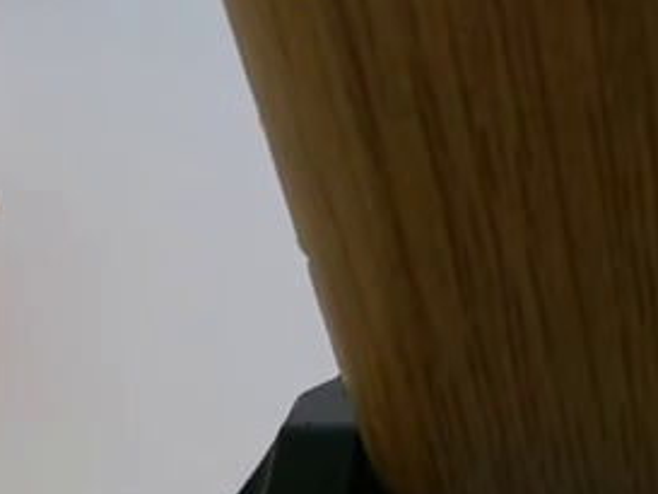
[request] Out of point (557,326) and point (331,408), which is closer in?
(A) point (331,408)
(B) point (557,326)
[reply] B
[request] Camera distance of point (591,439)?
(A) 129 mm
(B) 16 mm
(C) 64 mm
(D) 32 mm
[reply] C
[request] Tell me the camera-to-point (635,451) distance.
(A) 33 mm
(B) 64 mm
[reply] B
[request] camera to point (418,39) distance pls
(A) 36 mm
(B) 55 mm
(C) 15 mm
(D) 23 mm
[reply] B
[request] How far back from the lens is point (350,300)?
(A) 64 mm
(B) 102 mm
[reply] A
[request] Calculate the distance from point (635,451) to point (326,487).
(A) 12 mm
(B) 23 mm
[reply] B
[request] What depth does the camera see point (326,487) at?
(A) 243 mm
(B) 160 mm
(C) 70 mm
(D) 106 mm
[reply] C
